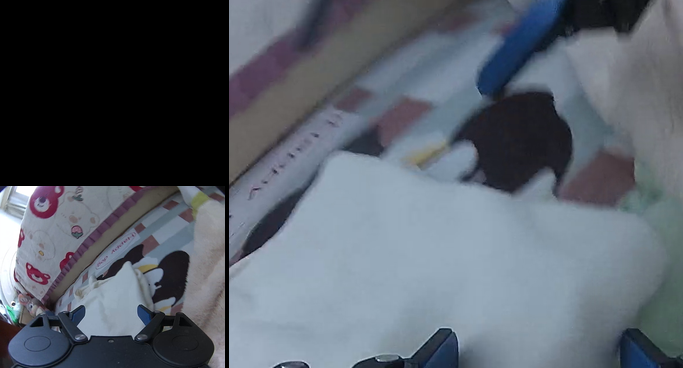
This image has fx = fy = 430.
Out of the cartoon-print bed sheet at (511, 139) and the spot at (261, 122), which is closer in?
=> the cartoon-print bed sheet at (511, 139)
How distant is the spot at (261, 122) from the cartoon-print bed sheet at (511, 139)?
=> approximately 0.389 m
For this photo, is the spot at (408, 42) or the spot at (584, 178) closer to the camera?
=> the spot at (584, 178)
